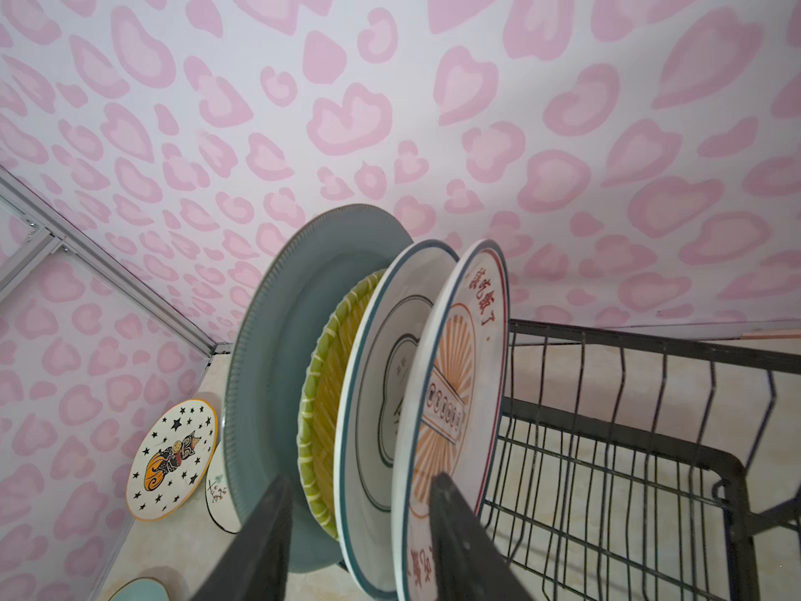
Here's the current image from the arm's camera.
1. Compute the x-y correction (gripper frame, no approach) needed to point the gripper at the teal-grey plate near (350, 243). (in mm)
1 millimetre left and 23 millimetres up
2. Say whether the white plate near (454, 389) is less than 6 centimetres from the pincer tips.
nope
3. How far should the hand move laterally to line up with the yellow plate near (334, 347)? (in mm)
10 millimetres left
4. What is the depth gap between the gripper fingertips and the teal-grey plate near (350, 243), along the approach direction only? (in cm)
14.3 centimetres
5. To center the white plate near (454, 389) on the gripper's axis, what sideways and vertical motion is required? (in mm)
64 millimetres right and 55 millimetres down
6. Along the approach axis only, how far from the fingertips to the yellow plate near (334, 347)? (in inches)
3.8 inches
